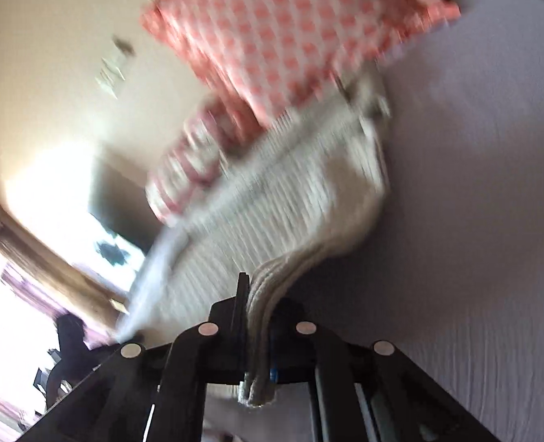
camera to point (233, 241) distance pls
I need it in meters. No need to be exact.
Seen from the camera, point (233, 241) lies at a depth of 0.36 meters.

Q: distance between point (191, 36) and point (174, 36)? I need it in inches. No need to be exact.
The segment joining point (191, 36) and point (174, 36) has a length of 3 inches.

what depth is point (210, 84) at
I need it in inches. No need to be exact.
The distance from the camera to point (210, 84) is 19 inches.

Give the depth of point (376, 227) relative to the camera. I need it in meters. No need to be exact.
The camera sees point (376, 227) at a depth of 0.18 meters.

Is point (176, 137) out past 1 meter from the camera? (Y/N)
N

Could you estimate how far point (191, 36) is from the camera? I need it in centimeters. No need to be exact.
The range from the camera to point (191, 36) is 39 centimeters.

